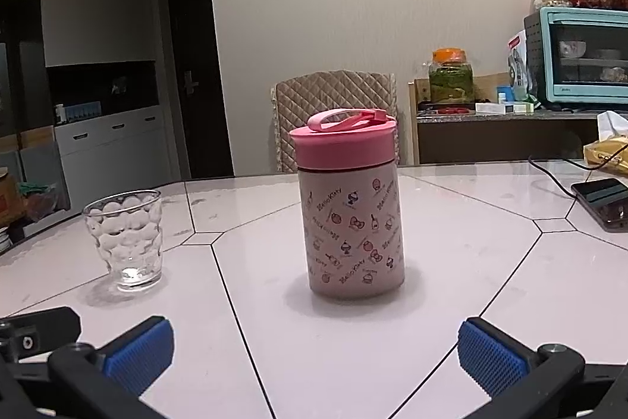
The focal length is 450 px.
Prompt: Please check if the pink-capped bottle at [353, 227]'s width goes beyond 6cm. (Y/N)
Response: Y

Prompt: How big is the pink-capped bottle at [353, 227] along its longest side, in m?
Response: 0.155m

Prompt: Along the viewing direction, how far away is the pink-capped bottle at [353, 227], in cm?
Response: 33.6cm

